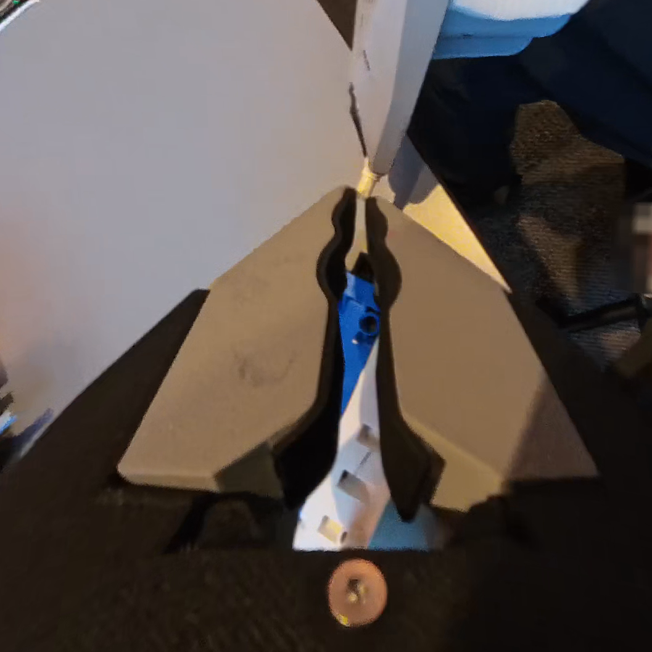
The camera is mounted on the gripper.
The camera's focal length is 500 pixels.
Estimate depth: the spot at (117, 333). [cm]
Answer: 21.6
How far do you reckon the spot at (630, 70) is from the table at (123, 102) in cm?
Answer: 24.0
Tell me the distance from the viewpoint to the table at (123, 102). [cm]
Answer: 21.3
Compared with the spot at (247, 78), is the spot at (568, 389) closer to the camera? True or false?
Answer: True
How far is the spot at (630, 70) from where the picture was taken in cm?
Answer: 21.6
How far is the spot at (557, 481) from where the picture was taken in cm?
Answer: 6.6
